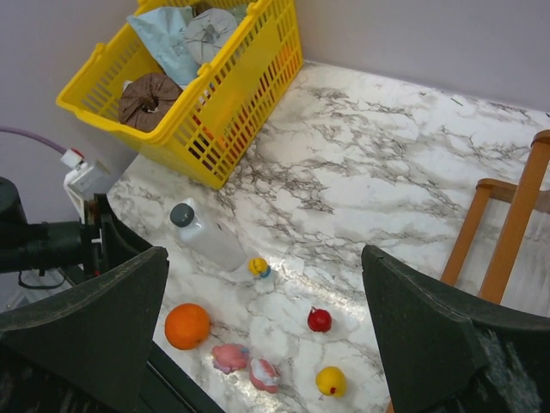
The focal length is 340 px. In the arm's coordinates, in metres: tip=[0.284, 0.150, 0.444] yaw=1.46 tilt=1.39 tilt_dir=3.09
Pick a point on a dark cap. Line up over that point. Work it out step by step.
Dark cap: at (182, 214)
Going straight down, the gripper lands at: (363, 354)
Offset right in the image ≈ -0.224 m
Offset up in the image ≈ 0.186 m
Image right, in the arm's axes = (cos(yaw), sin(yaw)) = (cos(1.46), sin(1.46)) = (0.111, 0.994)
Image up, in the arm's axes = (-sin(yaw), cos(yaw)) = (-0.994, 0.111)
Move = offset right × image right + offset up × image up = -0.224 × (0.111, 0.994) + 0.186 × (-0.994, 0.111) = (-0.210, -0.202) m
New position = tip + move = (0.284, 0.150) + (-0.210, -0.202) = (0.074, -0.052) m
Distance to move = √((-0.210)² + (-0.202)²) = 0.291 m
Lined up to begin with (within 0.02 m)? 0.291 ≥ 0.02, so no
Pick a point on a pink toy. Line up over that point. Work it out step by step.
Pink toy: at (229, 356)
Going straight down, the gripper lands at: (363, 354)
Offset right in the image ≈ -0.197 m
Offset up in the image ≈ 0.001 m
Image right, in the arm's axes = (cos(yaw), sin(yaw)) = (cos(1.46), sin(1.46)) = (0.111, 0.994)
Image up, in the arm's axes = (-sin(yaw), cos(yaw)) = (-0.994, 0.111)
Move = offset right × image right + offset up × image up = -0.197 × (0.111, 0.994) + 0.001 × (-0.994, 0.111) = (-0.023, -0.196) m
New position = tip + move = (0.284, 0.150) + (-0.023, -0.196) = (0.261, -0.046) m
Distance to move = √((-0.023)² + (-0.196)²) = 0.197 m
Lined up to begin with (within 0.02 m)? 0.197 ≥ 0.02, so no
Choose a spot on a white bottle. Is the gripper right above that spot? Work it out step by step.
White bottle: at (209, 237)
Going straight down, the gripper lands at: (363, 354)
Offset right in the image ≈ -0.200 m
Offset up in the image ≈ 0.165 m
Image right, in the arm's axes = (cos(yaw), sin(yaw)) = (cos(1.46), sin(1.46)) = (0.111, 0.994)
Image up, in the arm's axes = (-sin(yaw), cos(yaw)) = (-0.994, 0.111)
Move = offset right × image right + offset up × image up = -0.200 × (0.111, 0.994) + 0.165 × (-0.994, 0.111) = (-0.186, -0.180) m
New position = tip + move = (0.284, 0.150) + (-0.186, -0.180) = (0.098, -0.030) m
Distance to move = √((-0.186)² + (-0.180)²) = 0.259 m
Lined up (within 0.02 m)? 0.259 ≥ 0.02, so no
